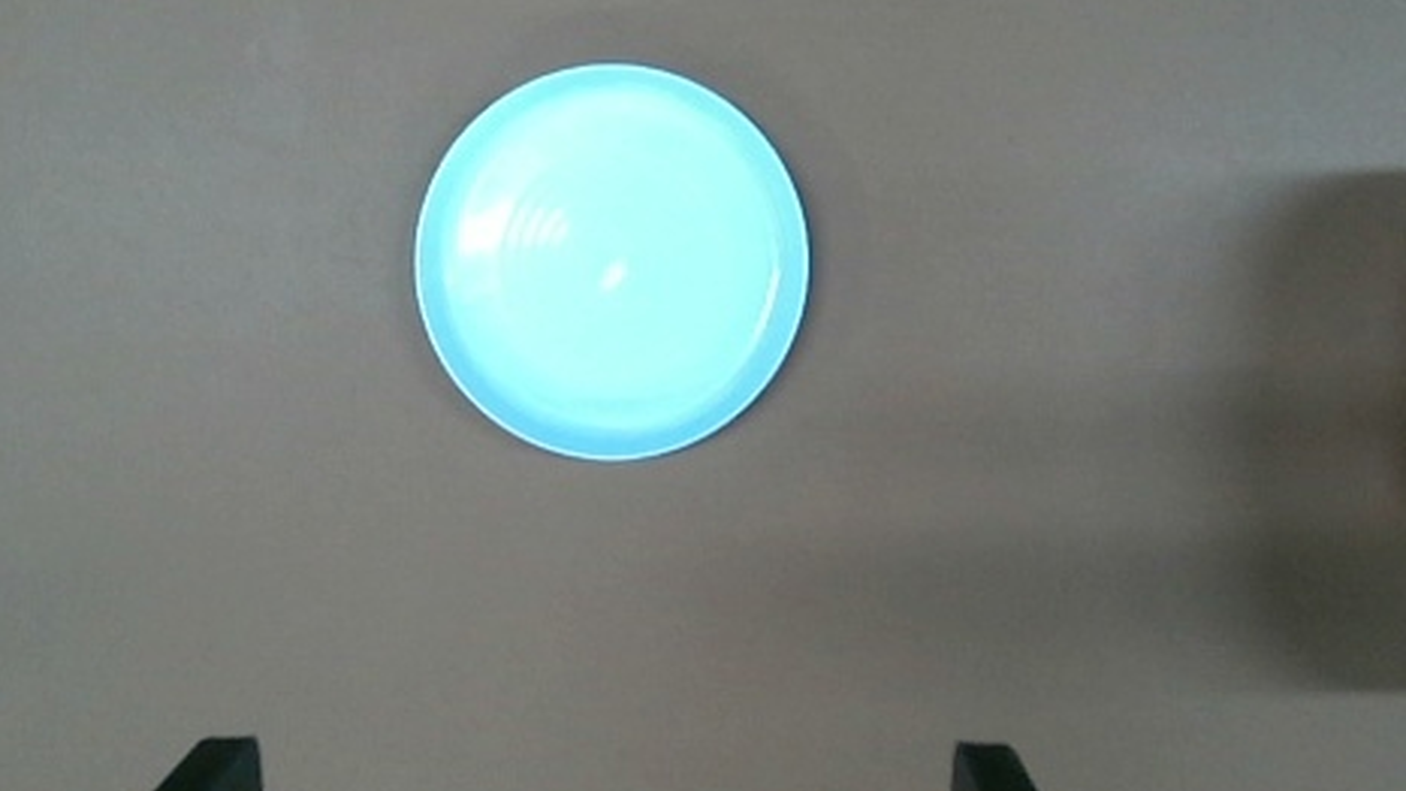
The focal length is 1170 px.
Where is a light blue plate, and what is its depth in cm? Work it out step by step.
Pixel: (613, 249)
Edge pixels: (612, 64), (612, 460)
Size in pixels = 460 − 64 = 396 px
Real size ≈ 18.6 cm
Depth = focal length × real size ÷ size in pixels = 1170 × 18.6 ÷ 396 = 55.0 cm
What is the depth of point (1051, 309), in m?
0.570
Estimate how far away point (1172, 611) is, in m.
0.578
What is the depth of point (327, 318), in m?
0.569
